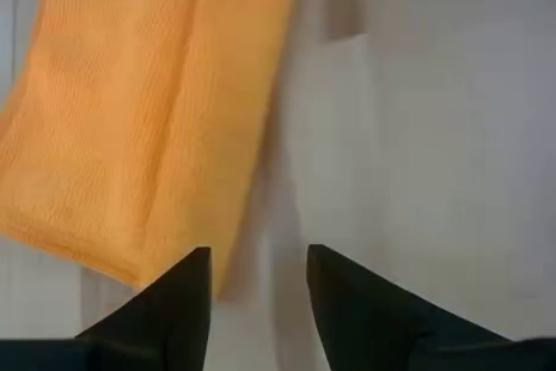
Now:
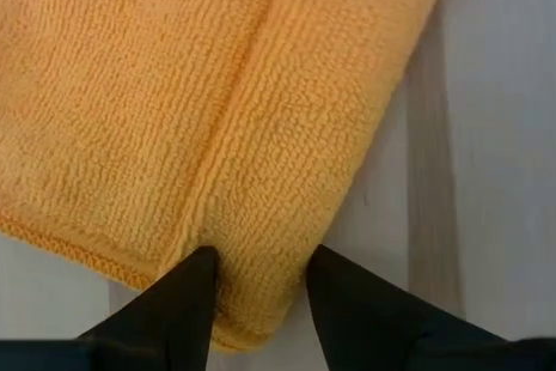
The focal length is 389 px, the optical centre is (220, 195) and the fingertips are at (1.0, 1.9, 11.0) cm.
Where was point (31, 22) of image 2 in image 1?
[42, 109]
